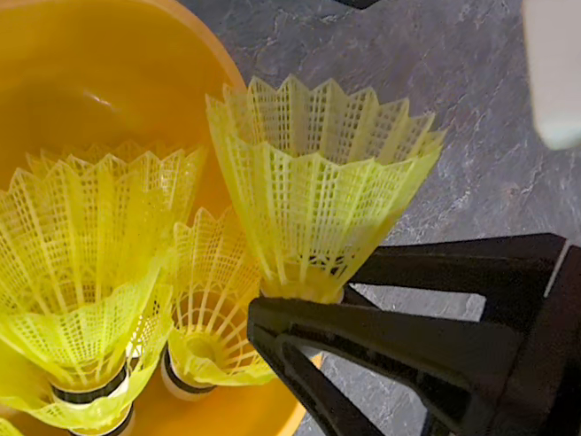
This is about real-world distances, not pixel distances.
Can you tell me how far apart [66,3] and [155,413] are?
14.9 cm

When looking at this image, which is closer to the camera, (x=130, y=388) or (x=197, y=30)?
(x=130, y=388)

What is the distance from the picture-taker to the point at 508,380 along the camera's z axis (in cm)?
12.4

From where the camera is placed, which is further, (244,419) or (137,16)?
(244,419)

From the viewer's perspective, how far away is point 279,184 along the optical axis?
0.512 ft

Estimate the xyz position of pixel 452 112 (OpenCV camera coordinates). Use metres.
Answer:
(0.110, -0.067, 0.418)

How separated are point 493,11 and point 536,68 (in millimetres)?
383

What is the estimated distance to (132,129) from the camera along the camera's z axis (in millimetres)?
259

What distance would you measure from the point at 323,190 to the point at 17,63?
121 millimetres

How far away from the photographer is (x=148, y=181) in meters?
0.20

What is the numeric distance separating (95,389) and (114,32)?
0.12 meters

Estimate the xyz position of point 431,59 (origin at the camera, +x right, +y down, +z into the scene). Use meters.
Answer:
(0.094, -0.099, 0.411)

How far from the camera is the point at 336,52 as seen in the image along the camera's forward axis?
35.2 cm

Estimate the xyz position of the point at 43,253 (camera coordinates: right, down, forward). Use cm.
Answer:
(-7.5, 1.0, 17.9)

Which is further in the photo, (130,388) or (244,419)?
(244,419)

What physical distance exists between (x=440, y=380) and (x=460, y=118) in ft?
1.03

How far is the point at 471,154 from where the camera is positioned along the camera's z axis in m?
0.43

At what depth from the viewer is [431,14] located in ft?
1.37

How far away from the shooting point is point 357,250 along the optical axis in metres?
0.17

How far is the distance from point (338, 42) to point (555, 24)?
250 mm

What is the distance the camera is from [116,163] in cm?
19.3
